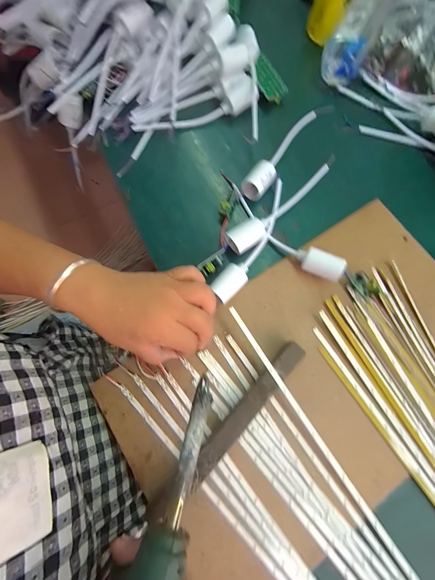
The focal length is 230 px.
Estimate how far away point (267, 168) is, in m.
0.30
